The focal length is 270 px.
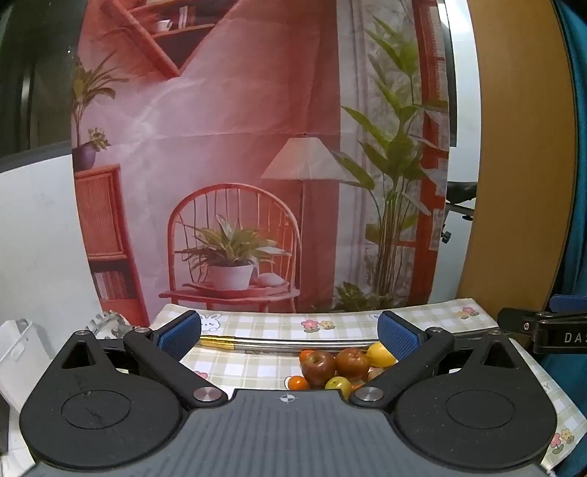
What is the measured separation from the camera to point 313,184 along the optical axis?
2.497 feet

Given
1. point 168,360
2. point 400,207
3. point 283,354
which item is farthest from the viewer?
point 400,207

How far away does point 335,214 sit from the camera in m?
0.798

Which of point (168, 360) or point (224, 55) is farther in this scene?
point (224, 55)

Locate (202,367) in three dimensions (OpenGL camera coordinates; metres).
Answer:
(-0.172, -0.241, -0.498)

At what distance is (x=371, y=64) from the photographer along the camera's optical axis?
64.6cm

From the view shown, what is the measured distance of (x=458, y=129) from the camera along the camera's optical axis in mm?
1075

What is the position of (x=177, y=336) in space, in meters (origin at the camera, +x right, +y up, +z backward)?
(-0.049, -0.039, -0.110)

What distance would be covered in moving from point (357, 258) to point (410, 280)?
22.1 cm

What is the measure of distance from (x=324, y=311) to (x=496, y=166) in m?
0.719

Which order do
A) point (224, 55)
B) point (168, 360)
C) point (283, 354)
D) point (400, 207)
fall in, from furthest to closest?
point (400, 207) → point (224, 55) → point (283, 354) → point (168, 360)

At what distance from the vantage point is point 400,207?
80.4 cm

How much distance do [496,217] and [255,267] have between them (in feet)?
2.422

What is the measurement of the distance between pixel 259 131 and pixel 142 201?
1.299ft

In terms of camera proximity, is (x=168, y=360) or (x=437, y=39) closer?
(x=168, y=360)

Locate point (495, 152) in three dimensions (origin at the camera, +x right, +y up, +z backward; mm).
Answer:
(571, 263, -561)

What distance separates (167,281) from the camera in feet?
2.703

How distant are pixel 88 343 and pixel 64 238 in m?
1.304

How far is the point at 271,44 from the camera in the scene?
60.8cm

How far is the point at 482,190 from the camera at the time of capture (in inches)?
24.65

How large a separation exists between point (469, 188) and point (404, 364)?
1093mm

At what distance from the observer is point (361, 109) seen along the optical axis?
2.278 ft

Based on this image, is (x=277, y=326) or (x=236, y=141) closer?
(x=277, y=326)
